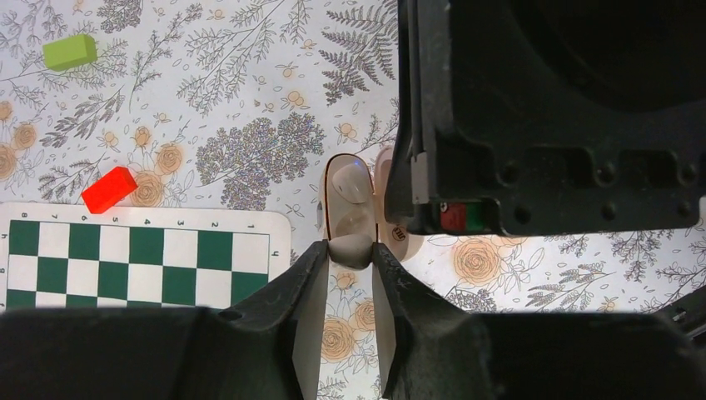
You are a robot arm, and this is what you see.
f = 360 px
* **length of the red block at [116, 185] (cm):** 5.3
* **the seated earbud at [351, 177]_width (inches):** 0.6
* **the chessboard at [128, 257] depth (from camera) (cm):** 36.0
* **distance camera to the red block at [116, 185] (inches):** 13.9
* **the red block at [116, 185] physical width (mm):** 27
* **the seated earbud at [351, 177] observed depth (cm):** 15.9
